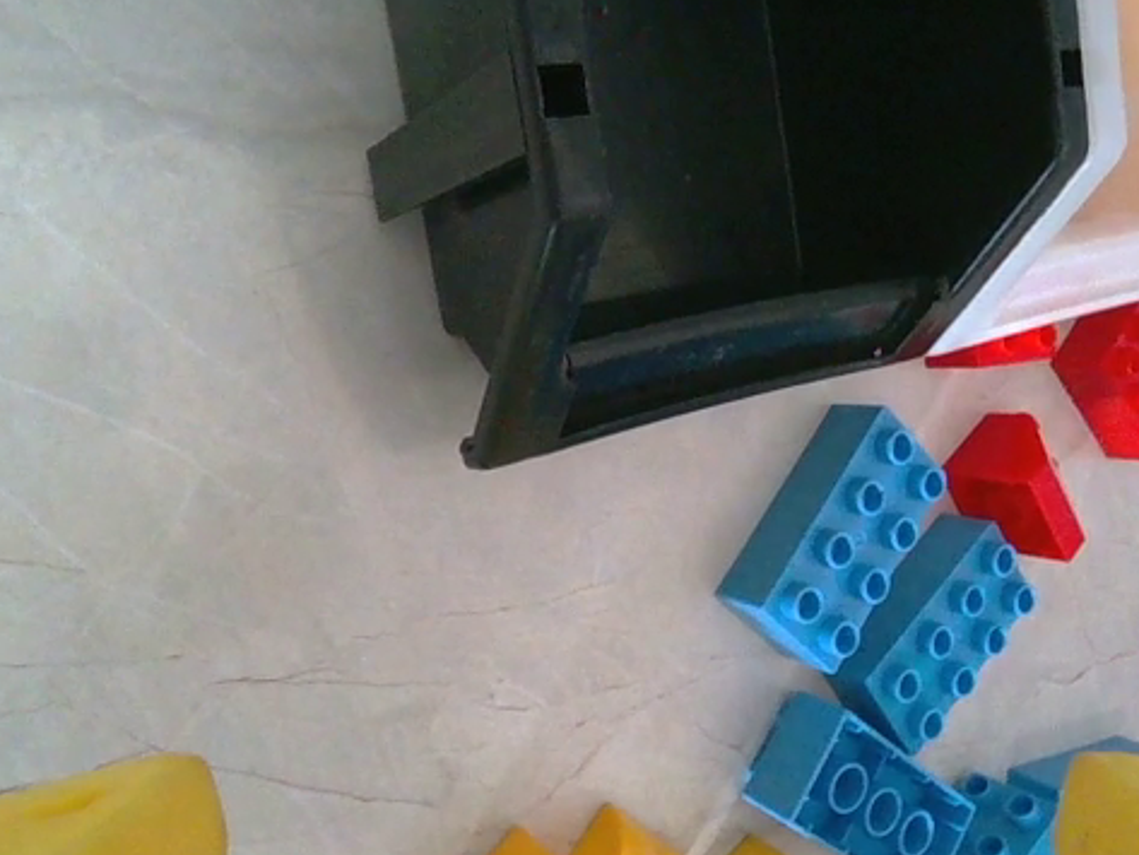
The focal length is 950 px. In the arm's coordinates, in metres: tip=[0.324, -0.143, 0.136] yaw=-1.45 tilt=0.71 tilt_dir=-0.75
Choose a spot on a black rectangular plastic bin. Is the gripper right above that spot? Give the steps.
Black rectangular plastic bin: at (745, 116)
Where the gripper would land: (319, 613)
Error right in the image ≈ 0.104 m
Error up in the image ≈ 0.113 m
Image right, in the arm's axes = (cos(yaw), sin(yaw)) = (cos(-1.45), sin(-1.45)) = (0.121, -0.993)
Image up, in the arm's axes = (-sin(yaw), cos(yaw)) = (0.993, 0.121)
Move = error right × image right + error up × image up = 0.104 × (0.121, -0.993) + 0.113 × (0.993, 0.121) = (0.125, -0.090) m
New position = tip + move = (0.324, -0.143) + (0.125, -0.090) = (0.449, -0.233) m
Length of the move = √(0.125² + (-0.090)²) = 0.154 m
Lined up (within 0.02 m)? 0.154 ≥ 0.02, so no
